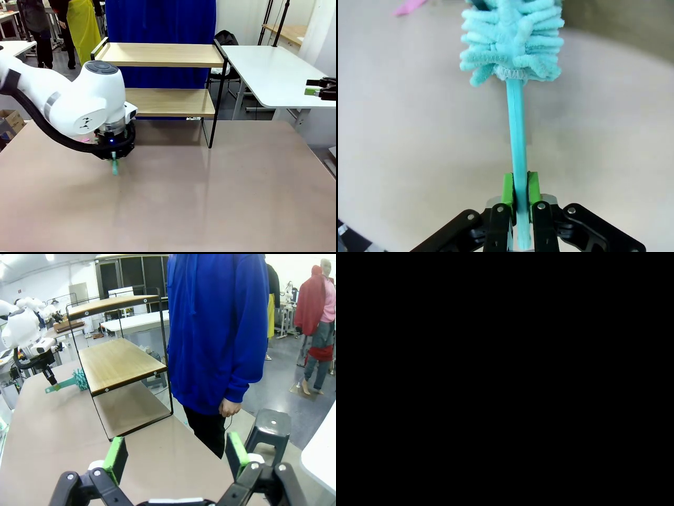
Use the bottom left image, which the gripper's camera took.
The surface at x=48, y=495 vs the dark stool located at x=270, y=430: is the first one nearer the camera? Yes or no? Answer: yes
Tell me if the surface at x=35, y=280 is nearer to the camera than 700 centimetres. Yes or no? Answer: yes
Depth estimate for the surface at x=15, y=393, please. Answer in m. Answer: 1.935 metres
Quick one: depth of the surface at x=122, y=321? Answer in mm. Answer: 2151 millimetres
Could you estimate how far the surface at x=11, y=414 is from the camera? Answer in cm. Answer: 80.3 centimetres
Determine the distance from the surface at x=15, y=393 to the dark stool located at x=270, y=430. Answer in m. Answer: 2.808 metres
